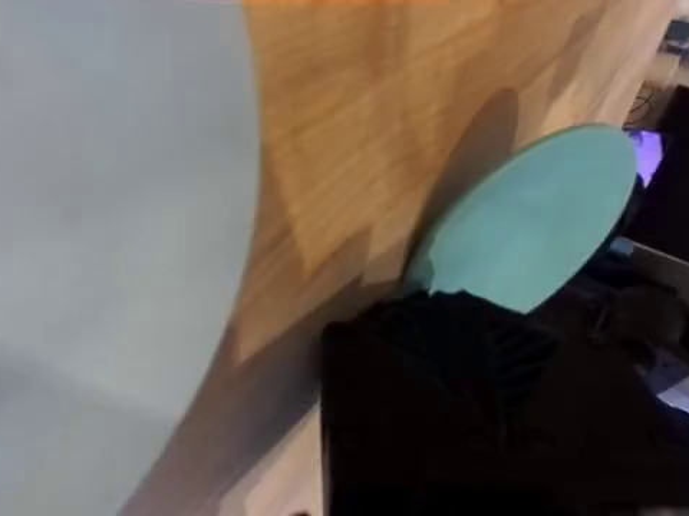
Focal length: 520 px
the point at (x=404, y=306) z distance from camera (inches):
6.9
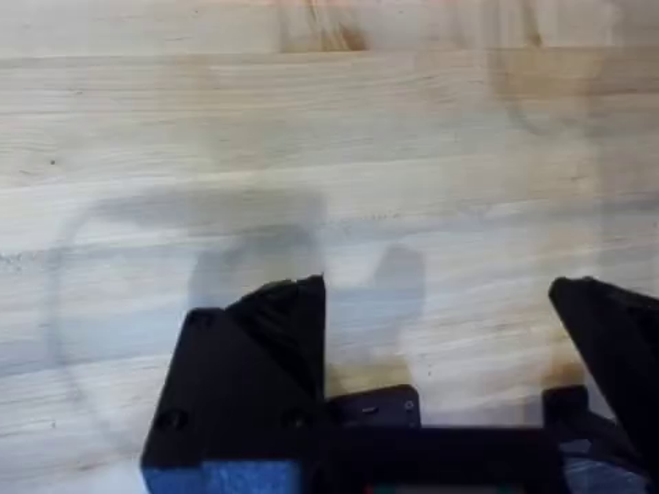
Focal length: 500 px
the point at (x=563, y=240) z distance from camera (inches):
18.5
